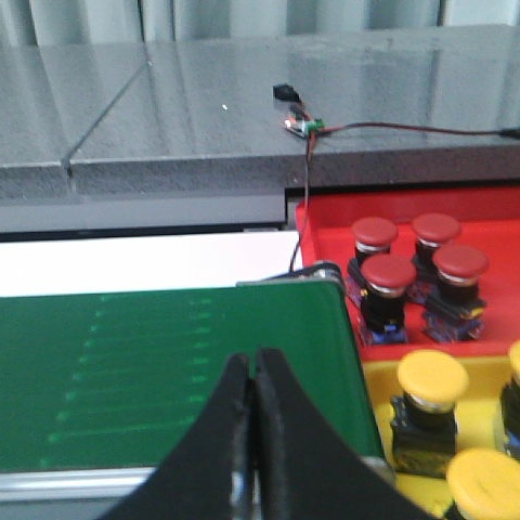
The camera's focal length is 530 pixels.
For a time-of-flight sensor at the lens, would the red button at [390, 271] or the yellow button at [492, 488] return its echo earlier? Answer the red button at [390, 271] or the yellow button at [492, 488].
the yellow button
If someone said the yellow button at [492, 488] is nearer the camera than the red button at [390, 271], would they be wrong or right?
right
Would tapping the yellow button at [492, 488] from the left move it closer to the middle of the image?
no
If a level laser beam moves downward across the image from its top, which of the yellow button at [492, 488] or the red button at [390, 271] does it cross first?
the red button
